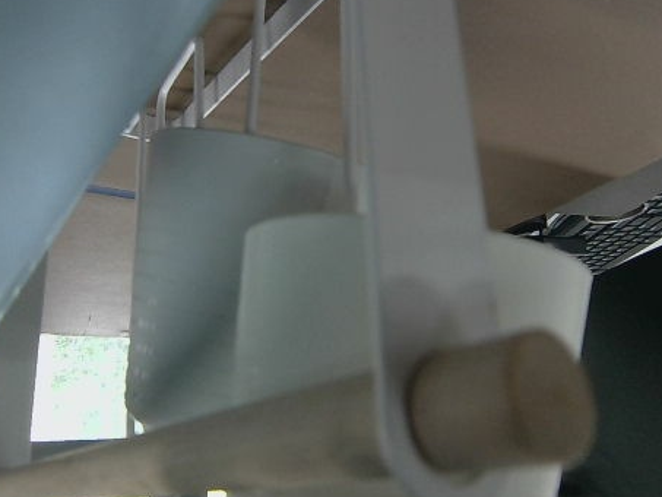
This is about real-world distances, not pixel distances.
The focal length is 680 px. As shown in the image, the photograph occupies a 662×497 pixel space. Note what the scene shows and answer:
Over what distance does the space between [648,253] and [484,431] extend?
1.598 feet

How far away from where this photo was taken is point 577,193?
468mm

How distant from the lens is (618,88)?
13.37 inches

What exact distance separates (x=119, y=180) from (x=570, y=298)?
12.73 inches

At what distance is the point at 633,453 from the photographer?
0.512m

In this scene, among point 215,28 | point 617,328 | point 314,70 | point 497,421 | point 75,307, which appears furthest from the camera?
point 75,307

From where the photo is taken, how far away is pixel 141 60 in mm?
101

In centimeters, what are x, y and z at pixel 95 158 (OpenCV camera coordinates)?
(-3.9, -1.5, 11.0)

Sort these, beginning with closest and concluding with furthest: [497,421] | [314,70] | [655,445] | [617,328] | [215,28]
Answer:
1. [497,421]
2. [215,28]
3. [314,70]
4. [655,445]
5. [617,328]

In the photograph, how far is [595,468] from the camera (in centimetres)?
55.6

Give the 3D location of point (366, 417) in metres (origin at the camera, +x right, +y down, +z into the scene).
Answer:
(0.005, 0.022, 0.091)

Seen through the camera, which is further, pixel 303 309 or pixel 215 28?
pixel 215 28

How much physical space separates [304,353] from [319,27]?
0.638 ft

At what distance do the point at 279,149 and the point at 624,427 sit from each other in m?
0.446

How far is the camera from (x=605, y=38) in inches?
11.76

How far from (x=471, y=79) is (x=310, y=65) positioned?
3.14 inches

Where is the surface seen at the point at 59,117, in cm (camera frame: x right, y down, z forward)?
(-4.0, -1.9, 9.8)

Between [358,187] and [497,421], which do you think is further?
[358,187]

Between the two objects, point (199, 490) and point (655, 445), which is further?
point (655, 445)

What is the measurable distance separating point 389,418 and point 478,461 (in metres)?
0.011

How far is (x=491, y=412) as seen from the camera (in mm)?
72

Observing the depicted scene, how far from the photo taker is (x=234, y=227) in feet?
0.586

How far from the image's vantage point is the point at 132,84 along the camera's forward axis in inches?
4.07
